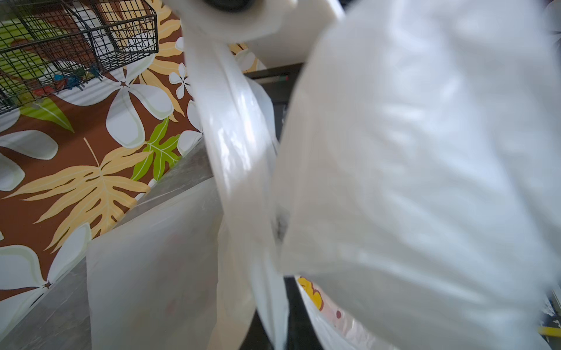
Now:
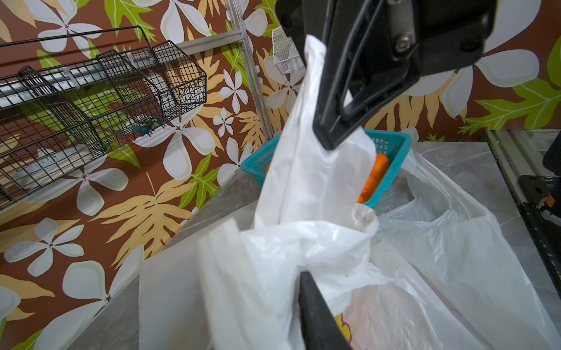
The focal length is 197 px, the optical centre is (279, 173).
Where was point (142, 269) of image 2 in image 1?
[89, 249]
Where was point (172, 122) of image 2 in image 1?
[113, 74]
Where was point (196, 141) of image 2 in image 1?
[149, 102]
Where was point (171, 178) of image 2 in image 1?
[119, 146]
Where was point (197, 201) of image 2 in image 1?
[154, 172]
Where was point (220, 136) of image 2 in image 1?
[179, 97]
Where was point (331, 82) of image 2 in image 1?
moved
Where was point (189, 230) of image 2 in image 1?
[147, 204]
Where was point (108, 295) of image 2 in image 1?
[46, 281]
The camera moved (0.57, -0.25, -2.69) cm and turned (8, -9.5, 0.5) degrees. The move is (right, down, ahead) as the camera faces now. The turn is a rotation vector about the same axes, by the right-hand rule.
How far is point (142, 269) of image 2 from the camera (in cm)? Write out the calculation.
Match in image 1: (89, 249)
Lens distortion: small
With the camera's turn undone = (89, 249) rotated by (-8, 9.5, -0.5) degrees = (136, 271)
Disparity in x = 136 - 142 = -6 px, too small to triangulate
Depth by eye ≈ 43.4 cm
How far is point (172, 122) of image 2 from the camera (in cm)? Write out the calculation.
Match in image 1: (113, 74)
Lens distortion: small, but non-square pixels can throw off triangulation
Depth by eye ≈ 54.3 cm
